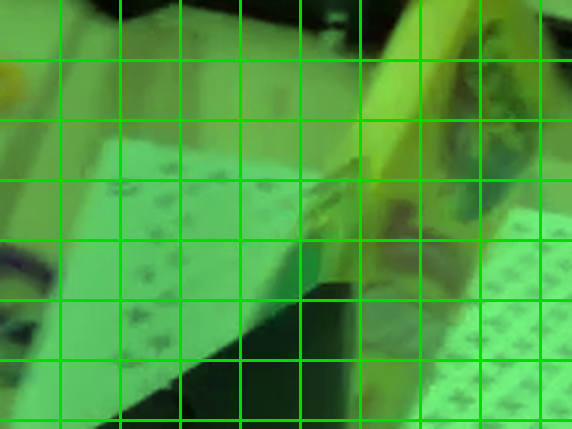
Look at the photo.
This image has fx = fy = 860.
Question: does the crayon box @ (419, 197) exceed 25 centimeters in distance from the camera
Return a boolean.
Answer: False

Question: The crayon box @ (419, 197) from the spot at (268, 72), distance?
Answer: Approximately 48.1 centimeters

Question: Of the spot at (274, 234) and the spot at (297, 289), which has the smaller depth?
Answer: The spot at (297, 289)

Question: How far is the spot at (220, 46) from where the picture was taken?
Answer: Approximately 61.3 centimeters

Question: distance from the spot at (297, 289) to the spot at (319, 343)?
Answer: Approximately 3.1 centimeters

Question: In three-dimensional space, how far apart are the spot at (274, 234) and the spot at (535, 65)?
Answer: Approximately 15.9 centimeters

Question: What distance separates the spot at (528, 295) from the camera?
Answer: Approximately 29.4 centimeters

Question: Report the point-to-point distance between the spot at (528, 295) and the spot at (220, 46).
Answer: Approximately 37.3 centimeters

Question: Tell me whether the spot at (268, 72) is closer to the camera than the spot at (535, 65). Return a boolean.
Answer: False

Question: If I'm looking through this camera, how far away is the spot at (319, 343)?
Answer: Approximately 9.0 centimeters

